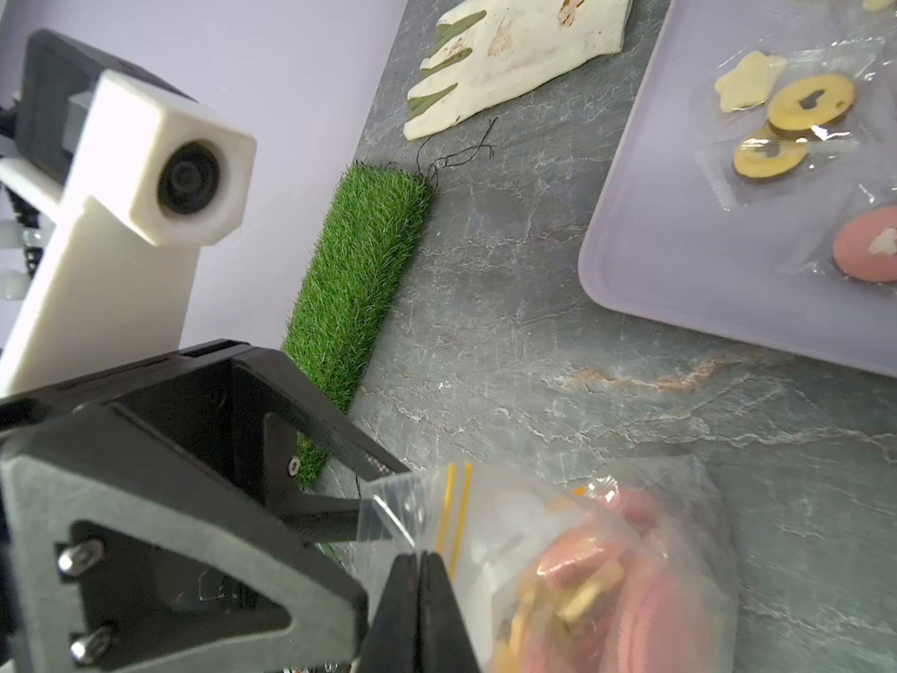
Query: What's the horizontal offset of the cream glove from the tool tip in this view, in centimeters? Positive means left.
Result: -10
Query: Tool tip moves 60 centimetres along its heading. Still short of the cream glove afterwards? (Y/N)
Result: N
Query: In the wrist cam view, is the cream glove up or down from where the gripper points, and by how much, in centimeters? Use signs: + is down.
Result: -15
